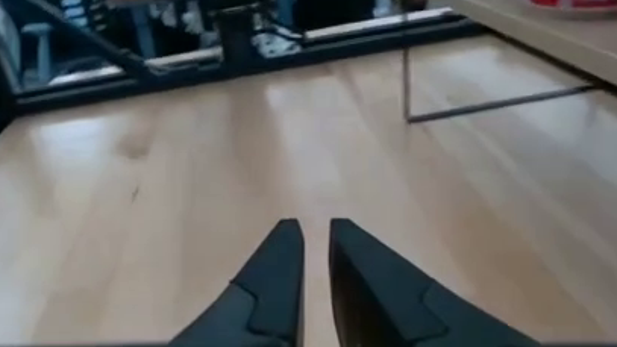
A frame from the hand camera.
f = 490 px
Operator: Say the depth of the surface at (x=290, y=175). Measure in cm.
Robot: 45.0 cm
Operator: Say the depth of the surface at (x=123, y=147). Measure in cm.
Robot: 54.5 cm
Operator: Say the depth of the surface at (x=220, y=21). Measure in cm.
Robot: 68.7 cm
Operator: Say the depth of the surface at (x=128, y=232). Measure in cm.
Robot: 39.8 cm
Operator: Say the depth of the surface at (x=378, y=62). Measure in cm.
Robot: 68.7 cm
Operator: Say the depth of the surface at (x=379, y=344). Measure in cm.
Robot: 7.4 cm
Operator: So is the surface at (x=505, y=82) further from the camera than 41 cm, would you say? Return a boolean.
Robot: True
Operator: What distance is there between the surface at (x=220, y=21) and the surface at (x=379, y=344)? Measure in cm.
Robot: 67.3 cm
